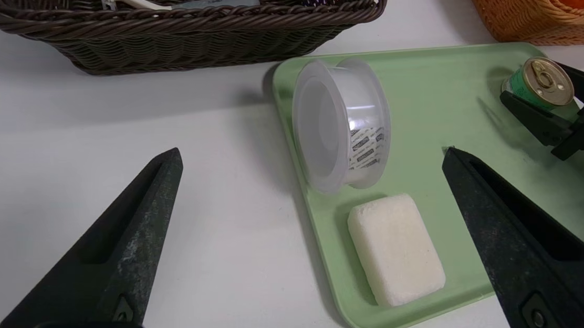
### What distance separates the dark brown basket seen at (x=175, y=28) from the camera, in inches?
9.0 inches.

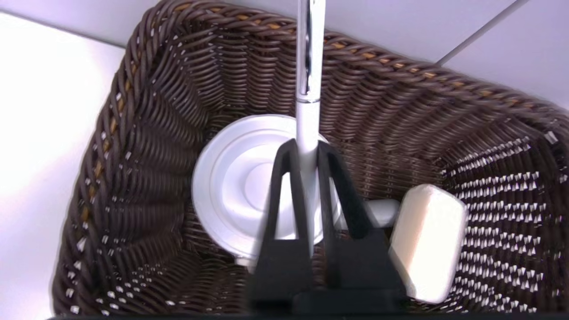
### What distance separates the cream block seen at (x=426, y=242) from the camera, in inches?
8.6 inches.

